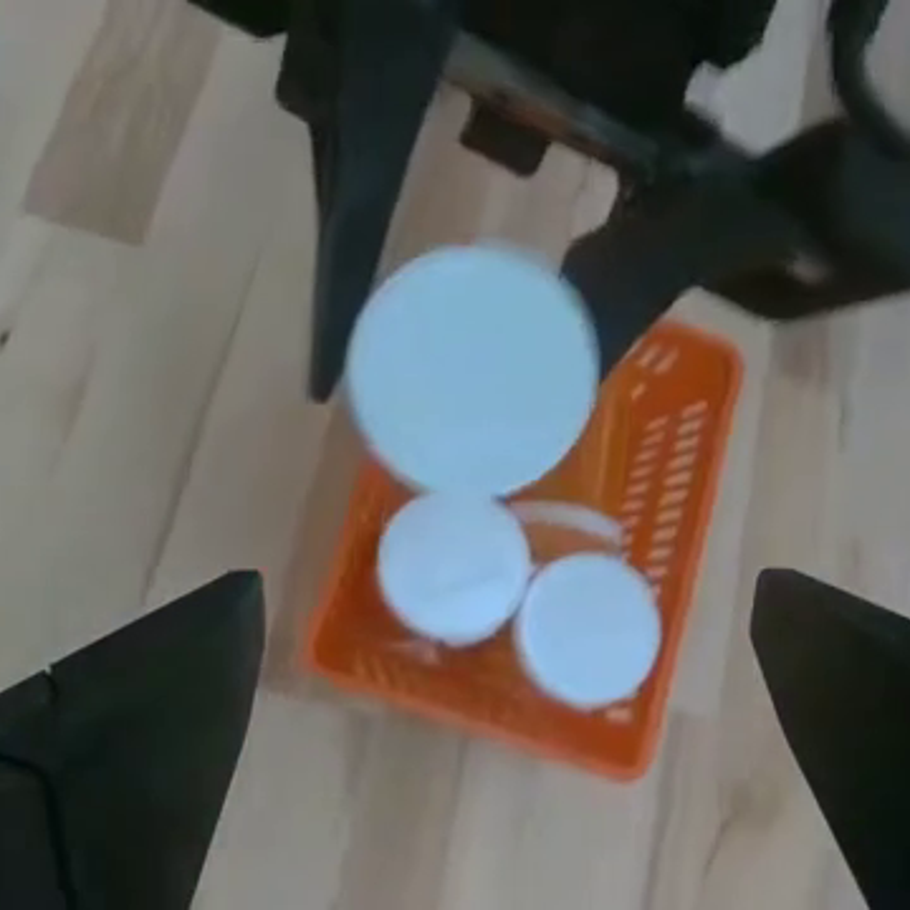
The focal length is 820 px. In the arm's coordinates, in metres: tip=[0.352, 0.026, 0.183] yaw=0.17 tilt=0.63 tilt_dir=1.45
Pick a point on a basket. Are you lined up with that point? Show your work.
Basket: pixel (683, 456)
Where the gripper would land if lowered vertically: (366, 635)
Error right in the image ≈ 0.111 m
Error up in the image ≈ 0.063 m
Image right, in the arm's axes = (cos(yaw), sin(yaw)) = (cos(0.17), sin(0.17)) = (0.986, 0.169)
Image up, in the arm's axes = (-sin(yaw), cos(yaw)) = (-0.169, 0.986)
Move = error right · image right + error up · image up = 0.111 · (0.986, 0.169) + 0.063 · (-0.169, 0.986) = (0.099, 0.081) m
Goal = tip + move = (0.352, 0.026) + (0.099, 0.081) = (0.451, 0.107) m
Length of the move = √(0.099² + 0.081²) = 0.128 m
Lined up (within 0.02 m)? 0.128 ≥ 0.02, so no
